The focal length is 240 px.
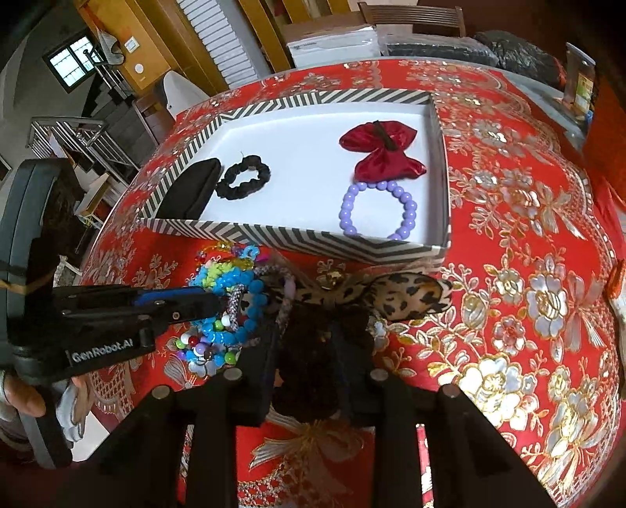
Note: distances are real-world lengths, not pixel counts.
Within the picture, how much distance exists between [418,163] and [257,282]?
6.69 inches

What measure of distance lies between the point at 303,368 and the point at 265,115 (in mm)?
347

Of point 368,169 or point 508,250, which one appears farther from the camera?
point 368,169

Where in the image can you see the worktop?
(509, 312)

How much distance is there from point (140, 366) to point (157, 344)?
37 millimetres

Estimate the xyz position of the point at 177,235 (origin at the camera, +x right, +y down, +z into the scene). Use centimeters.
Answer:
(-14.6, -3.8, 25.1)

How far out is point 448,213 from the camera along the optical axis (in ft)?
0.410

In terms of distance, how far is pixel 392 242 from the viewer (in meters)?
0.129

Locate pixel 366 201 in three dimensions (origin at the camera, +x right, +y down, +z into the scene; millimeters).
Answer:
(54, -55, 190)

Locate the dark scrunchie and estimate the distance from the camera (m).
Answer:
[313,351], 0.134 m

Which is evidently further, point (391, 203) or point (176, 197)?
point (176, 197)

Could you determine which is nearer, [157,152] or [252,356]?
[252,356]

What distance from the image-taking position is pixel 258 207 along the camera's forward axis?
229 mm

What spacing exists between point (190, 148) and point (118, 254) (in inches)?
8.05

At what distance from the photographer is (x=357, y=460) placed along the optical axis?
4.24 inches

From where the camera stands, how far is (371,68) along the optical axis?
1.154 ft

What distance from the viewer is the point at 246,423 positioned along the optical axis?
0.064 m

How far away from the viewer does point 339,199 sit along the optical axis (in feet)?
0.660

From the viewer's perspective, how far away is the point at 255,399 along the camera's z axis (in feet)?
0.231
